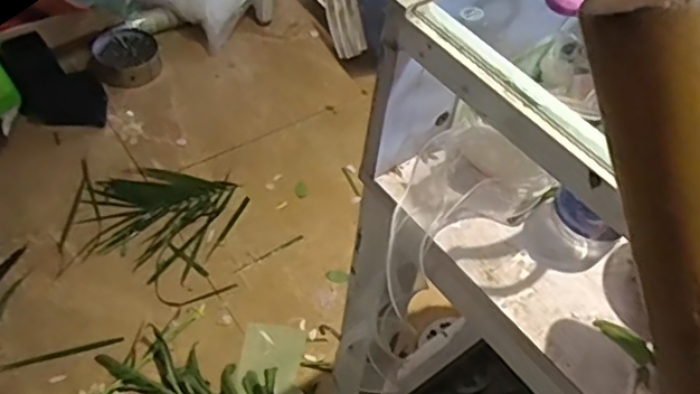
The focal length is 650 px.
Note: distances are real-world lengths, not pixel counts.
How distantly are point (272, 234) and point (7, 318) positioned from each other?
0.468m

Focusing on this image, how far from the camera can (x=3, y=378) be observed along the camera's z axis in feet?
3.305

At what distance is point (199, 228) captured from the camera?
1.211 meters

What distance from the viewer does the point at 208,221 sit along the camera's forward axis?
4.012 feet

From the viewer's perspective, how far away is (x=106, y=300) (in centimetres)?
109.8

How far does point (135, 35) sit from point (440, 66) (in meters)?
1.270

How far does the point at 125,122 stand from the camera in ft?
4.491

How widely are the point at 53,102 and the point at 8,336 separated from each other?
542mm

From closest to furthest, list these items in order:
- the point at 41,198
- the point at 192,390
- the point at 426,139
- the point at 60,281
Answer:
the point at 426,139
the point at 192,390
the point at 60,281
the point at 41,198

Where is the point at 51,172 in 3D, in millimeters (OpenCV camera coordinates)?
(-590, -48, 1278)

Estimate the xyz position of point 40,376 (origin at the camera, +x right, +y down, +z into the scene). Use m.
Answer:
(-0.485, 0.282, 1.013)

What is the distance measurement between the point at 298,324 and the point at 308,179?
0.313m

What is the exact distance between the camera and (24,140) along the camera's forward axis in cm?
132.1

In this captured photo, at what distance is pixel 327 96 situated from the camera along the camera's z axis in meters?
1.445

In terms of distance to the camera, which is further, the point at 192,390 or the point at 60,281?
the point at 60,281

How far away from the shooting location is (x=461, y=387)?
103.3cm

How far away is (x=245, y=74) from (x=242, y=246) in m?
0.486

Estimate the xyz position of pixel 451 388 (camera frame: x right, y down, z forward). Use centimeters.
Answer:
(16.2, 30.6, 103.1)

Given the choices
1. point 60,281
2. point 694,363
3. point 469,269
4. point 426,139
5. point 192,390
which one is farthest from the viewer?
point 60,281

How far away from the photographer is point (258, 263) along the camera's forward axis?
3.877 ft

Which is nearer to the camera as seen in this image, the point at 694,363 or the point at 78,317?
the point at 694,363

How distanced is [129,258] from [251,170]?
0.291 m

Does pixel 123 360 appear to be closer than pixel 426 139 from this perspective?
No
